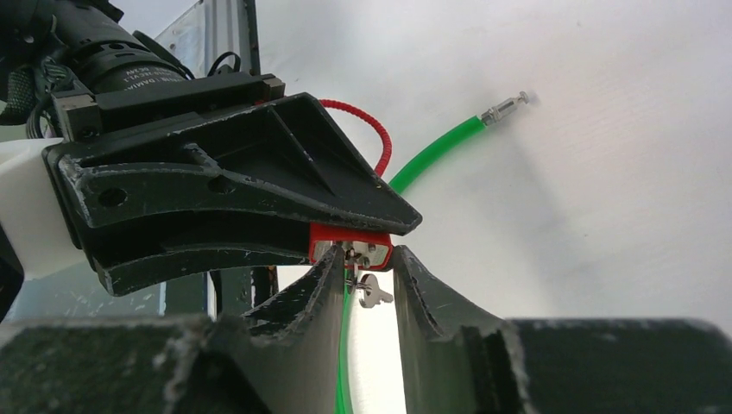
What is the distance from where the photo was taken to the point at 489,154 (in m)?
0.26

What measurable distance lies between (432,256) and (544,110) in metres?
0.13

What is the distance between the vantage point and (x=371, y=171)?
0.17m

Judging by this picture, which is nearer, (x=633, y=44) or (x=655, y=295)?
(x=655, y=295)

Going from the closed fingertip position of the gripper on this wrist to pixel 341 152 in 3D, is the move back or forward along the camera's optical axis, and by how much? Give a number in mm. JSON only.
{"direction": "forward", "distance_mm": 19}

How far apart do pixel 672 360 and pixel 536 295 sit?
0.670 feet

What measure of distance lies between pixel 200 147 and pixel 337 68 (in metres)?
0.27

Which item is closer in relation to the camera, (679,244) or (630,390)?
(630,390)

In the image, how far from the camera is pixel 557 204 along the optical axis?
22.9 centimetres

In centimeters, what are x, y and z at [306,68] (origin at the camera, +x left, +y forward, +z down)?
(6.9, 40.2, -15.1)

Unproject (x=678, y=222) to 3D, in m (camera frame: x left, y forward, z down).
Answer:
(-0.165, 0.196, 0.008)

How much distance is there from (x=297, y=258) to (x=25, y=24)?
14.7cm

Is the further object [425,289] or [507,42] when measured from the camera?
[507,42]

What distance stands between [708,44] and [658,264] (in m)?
0.14

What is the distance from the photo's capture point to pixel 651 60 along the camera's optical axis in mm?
230

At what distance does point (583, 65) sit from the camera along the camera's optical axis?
0.25m

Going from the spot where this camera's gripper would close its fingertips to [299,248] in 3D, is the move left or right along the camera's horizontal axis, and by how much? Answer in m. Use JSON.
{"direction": "left", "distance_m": 0.029}

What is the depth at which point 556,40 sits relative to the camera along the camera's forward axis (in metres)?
0.27

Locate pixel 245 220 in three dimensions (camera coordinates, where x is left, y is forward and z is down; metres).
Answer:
(0.055, 0.165, 0.006)

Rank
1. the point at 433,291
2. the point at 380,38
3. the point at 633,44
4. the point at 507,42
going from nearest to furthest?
1. the point at 433,291
2. the point at 633,44
3. the point at 507,42
4. the point at 380,38

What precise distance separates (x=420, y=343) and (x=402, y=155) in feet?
0.77

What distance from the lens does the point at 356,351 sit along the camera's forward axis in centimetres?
26.2

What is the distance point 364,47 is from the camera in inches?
14.42

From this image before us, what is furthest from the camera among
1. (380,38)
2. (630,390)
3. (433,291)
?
(380,38)

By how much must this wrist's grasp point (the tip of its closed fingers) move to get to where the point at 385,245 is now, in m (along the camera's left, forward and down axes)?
(-0.007, 0.002, -0.002)

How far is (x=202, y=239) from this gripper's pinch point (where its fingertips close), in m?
0.07

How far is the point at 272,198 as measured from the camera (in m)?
0.14
